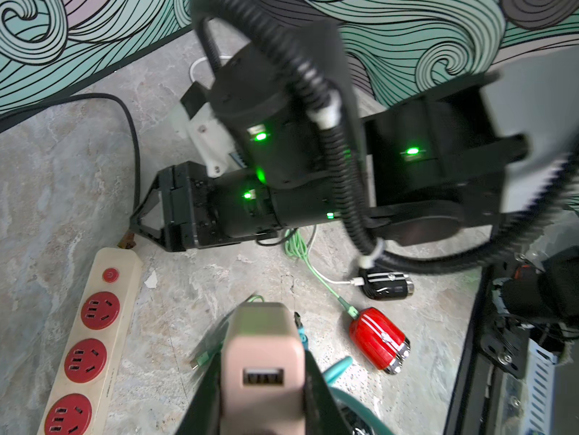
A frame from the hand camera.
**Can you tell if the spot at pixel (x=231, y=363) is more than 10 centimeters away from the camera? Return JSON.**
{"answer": false}

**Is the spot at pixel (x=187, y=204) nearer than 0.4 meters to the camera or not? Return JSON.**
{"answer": true}

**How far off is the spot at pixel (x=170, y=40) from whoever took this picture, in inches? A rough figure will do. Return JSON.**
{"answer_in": 20}

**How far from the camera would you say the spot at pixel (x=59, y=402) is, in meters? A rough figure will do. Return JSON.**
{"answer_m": 0.20}

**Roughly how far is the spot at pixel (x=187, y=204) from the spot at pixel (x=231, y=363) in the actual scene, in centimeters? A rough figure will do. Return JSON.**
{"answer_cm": 14}

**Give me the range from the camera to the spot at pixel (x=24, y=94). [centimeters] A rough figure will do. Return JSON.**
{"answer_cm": 34}

